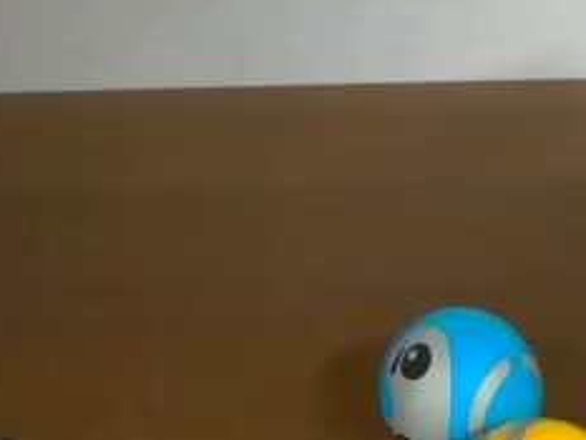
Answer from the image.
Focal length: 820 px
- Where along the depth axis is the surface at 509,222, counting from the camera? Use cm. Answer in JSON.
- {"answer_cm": 44.3}
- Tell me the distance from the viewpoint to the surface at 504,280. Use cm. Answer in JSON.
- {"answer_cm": 40.0}
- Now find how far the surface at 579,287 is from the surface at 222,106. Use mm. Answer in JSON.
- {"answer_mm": 318}
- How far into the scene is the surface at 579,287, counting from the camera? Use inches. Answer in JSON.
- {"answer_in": 15.2}
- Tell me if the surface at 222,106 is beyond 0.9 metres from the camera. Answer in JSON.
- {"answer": false}
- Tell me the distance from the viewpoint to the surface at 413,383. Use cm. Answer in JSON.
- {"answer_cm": 28.2}
